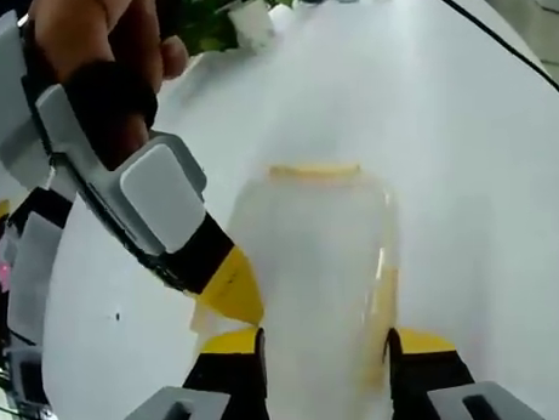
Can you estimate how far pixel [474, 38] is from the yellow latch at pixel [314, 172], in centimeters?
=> 34.5 cm
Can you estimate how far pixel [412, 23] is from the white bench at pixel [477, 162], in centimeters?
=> 32.1 cm
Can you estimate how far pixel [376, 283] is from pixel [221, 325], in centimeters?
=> 14.8 cm
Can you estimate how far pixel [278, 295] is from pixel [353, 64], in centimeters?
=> 31.6 cm
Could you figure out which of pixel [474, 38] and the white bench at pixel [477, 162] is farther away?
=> pixel [474, 38]
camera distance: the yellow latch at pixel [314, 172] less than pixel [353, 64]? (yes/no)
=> yes
